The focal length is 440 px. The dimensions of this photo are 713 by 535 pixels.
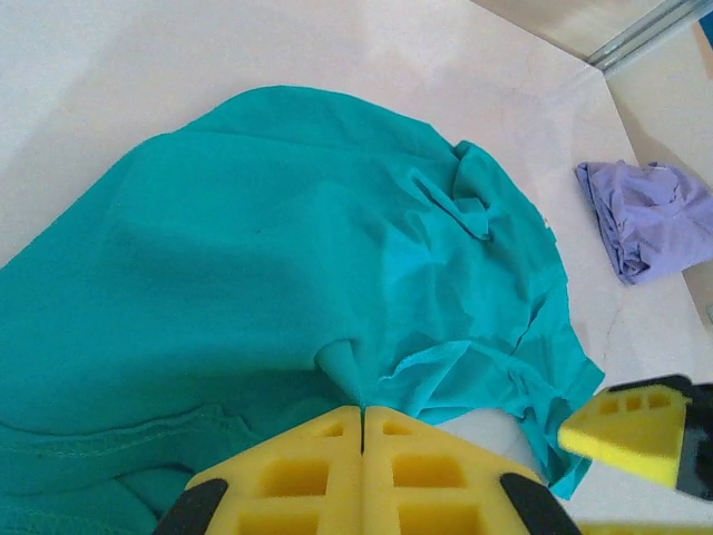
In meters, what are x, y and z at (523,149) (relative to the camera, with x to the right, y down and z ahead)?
(0.180, -0.127, 0.474)

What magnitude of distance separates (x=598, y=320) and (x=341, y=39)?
0.368 m

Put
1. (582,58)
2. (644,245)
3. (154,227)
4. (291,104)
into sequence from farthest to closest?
(582,58) > (644,245) > (291,104) > (154,227)

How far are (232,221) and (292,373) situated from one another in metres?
0.085

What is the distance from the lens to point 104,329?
6.75 inches

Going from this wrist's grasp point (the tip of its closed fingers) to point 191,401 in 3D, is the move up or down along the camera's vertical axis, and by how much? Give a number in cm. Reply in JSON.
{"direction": "down", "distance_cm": 2.1}

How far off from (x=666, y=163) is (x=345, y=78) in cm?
59.3

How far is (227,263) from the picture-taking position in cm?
19.3

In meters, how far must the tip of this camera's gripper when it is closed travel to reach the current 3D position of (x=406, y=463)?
0.023

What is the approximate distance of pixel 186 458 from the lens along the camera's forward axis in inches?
7.04

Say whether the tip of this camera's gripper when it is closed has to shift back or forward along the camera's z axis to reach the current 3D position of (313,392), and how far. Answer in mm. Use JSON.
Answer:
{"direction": "forward", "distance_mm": 93}

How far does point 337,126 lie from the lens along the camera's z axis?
30.1 centimetres

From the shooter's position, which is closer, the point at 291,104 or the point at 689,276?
the point at 291,104

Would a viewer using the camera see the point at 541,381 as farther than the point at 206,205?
Yes

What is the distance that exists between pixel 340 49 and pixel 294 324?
0.865 feet

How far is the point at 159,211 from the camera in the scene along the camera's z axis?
0.198 m

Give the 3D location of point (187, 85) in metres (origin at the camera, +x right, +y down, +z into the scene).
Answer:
(-0.103, -0.110, 0.264)

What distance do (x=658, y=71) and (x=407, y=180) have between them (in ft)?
2.082

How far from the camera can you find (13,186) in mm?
196

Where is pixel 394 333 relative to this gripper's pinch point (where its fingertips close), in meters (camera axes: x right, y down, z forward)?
(0.021, 0.004, 0.165)

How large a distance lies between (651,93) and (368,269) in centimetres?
69.6

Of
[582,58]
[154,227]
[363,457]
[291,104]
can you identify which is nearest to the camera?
[363,457]

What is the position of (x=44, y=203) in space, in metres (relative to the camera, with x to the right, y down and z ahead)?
(-0.145, -0.029, 0.201)

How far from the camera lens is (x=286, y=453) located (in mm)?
72

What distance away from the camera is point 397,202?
294mm

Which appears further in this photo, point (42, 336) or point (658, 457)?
point (658, 457)

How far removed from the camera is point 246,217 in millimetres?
227
